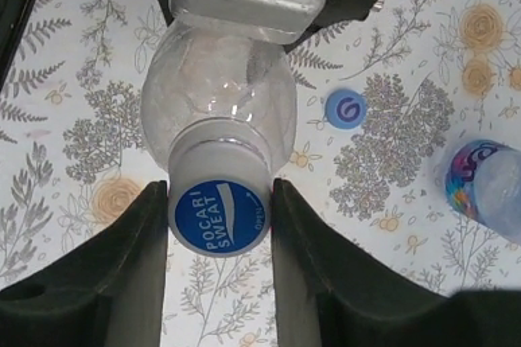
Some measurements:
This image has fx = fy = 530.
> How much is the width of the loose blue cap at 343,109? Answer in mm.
32 mm
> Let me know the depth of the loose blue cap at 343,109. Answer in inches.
16.3 in
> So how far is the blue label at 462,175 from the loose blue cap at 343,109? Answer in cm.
10.0 cm
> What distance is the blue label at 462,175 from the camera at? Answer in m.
0.391 m
